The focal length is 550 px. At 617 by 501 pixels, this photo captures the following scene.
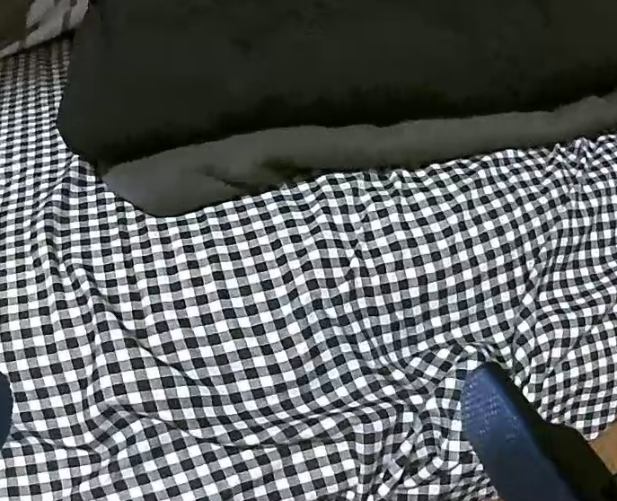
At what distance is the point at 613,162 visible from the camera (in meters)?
0.480

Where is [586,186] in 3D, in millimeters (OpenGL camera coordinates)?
(258, 55, -463)

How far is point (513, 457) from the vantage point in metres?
0.097

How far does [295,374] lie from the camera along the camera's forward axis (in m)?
0.423

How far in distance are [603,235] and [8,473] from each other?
54.0 cm

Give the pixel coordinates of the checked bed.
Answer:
(157,307)

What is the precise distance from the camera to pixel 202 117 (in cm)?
45.6

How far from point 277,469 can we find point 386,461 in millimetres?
82

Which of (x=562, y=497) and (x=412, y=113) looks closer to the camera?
(x=562, y=497)

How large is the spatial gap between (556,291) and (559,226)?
55mm

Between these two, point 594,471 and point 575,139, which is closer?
point 594,471

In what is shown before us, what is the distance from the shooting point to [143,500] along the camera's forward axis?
36.3 cm

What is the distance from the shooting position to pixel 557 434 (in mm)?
93

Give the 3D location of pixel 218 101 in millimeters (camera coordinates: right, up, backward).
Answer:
(-76, 128, -457)

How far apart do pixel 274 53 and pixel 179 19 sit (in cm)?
13.4

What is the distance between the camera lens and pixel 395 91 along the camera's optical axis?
46.0cm

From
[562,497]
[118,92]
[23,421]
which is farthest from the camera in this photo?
[118,92]

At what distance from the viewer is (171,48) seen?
1.670 feet
